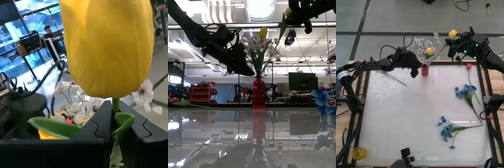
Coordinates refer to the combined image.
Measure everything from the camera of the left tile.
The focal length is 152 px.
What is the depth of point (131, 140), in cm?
7.0
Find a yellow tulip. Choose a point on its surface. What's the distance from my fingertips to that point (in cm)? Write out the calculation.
Where the fingertips would meet: at (116, 108), depth ≈ 10.9 cm
Yellow tulip: at (107, 44), depth ≈ 6.9 cm
Forward = object depth - fingertip depth = 6.9 - 10.9 = -4.0 cm
Right of the fingertips ≈ -0.8 cm
Down from the fingertips ≈ -3.6 cm
Distance = √(forward² + right² + down²) = √((-4.0)² + (-0.8)² + (-3.6)²) = 5.4 cm
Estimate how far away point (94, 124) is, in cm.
6.9
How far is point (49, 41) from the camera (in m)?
3.944
